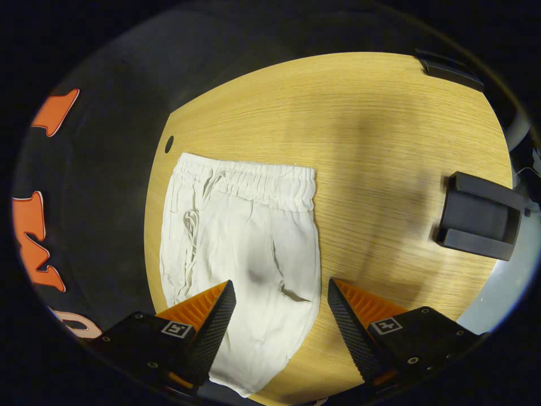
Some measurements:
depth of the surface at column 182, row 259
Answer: 0.280m
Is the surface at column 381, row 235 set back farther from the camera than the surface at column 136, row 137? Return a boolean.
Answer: false
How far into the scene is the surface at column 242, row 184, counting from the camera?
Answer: 0.205m
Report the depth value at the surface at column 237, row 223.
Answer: 0.196m
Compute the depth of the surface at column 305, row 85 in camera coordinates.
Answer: 0.176m
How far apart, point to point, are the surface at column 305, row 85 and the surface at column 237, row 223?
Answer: 0.206m
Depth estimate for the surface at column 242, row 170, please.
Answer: 0.212m
